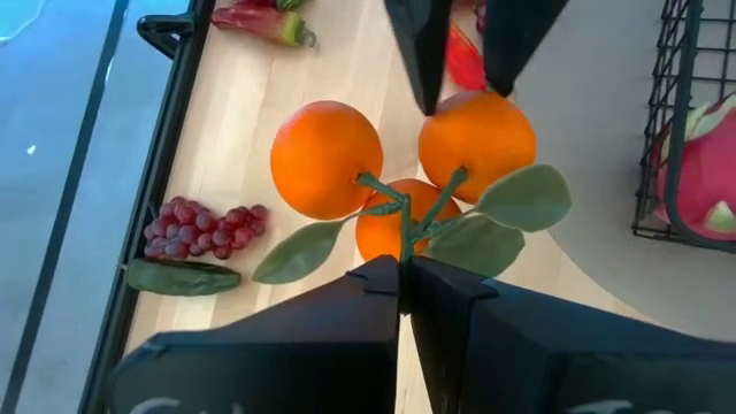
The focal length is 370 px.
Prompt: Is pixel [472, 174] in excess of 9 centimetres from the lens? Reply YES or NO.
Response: YES

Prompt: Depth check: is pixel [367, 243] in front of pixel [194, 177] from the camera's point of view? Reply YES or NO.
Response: YES

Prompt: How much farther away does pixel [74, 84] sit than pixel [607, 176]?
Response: 124.3 centimetres

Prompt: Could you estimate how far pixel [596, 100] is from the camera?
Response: 34.9 centimetres

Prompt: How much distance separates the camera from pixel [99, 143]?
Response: 149.7 centimetres

